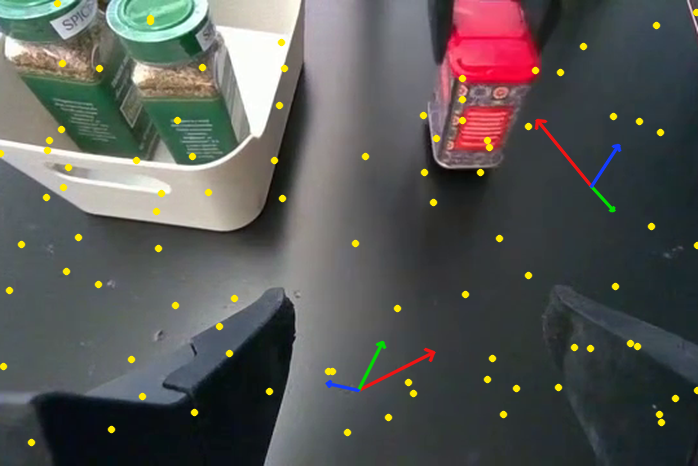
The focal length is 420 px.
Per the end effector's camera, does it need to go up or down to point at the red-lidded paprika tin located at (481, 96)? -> up
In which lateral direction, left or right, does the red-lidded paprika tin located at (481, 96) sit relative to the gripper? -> right
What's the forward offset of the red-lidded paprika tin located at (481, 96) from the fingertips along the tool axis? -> ~159 mm
